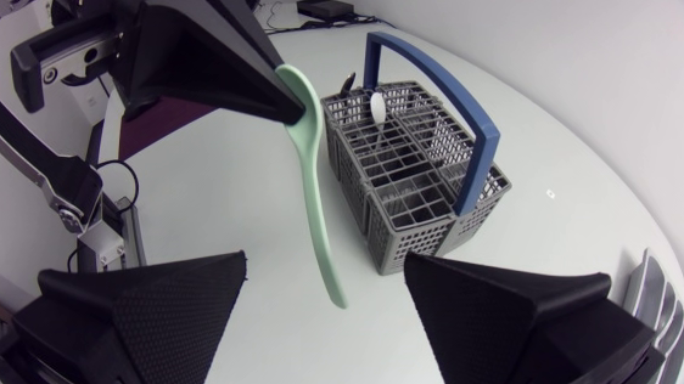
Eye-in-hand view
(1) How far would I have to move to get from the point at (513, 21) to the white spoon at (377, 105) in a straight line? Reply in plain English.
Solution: Measured point to point, the point at (513, 21) and the white spoon at (377, 105) are 20.9 inches apart.
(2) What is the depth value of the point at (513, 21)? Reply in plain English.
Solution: The camera is separated from the point at (513, 21) by 19.1 inches.
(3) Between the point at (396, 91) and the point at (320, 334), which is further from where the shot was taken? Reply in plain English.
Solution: In this photo, of the point at (320, 334) and the point at (396, 91), the more distant one is the point at (396, 91).
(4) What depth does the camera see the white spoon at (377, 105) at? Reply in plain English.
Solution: The white spoon at (377, 105) sits 11.9 inches from the camera.
